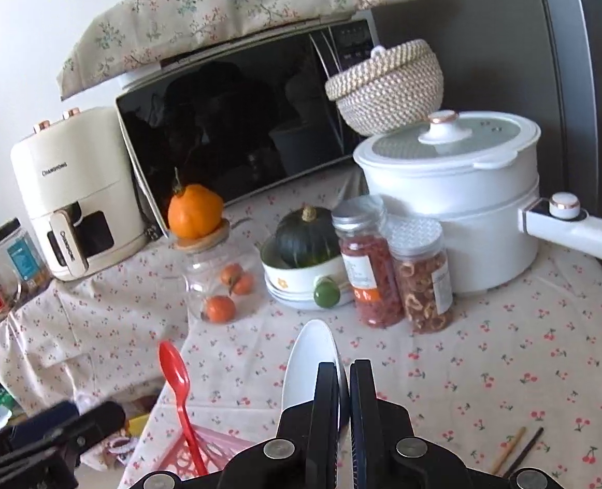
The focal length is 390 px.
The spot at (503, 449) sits 26.1 centimetres from the camera.
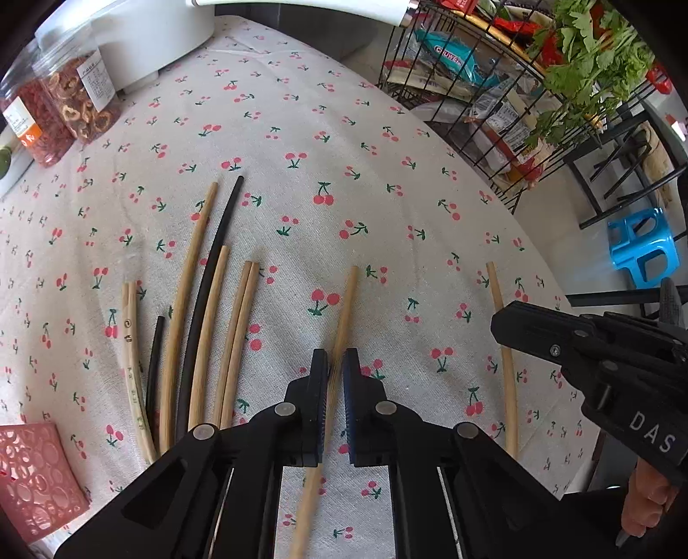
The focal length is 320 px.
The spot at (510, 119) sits 22.6 centimetres from the camera.
